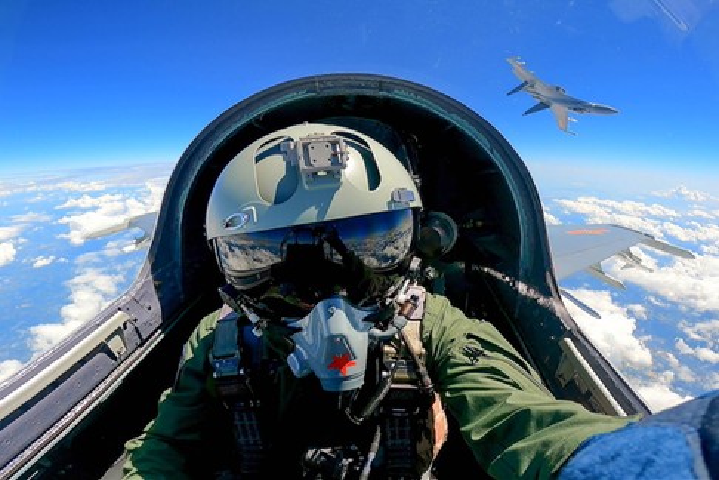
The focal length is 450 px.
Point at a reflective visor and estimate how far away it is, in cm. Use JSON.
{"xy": [352, 231], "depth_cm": 57.8}
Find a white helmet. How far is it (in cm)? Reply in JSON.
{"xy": [309, 200], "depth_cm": 56.6}
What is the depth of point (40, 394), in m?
0.58
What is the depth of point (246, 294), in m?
0.60
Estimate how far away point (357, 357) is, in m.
0.54
